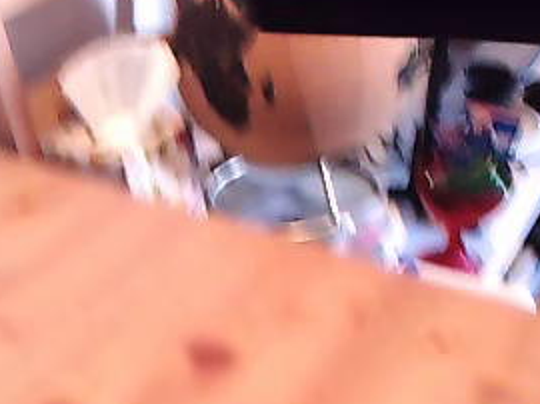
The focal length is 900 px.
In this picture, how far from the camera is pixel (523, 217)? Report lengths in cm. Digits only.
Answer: 139.1
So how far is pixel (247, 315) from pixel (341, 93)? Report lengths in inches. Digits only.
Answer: 12.6
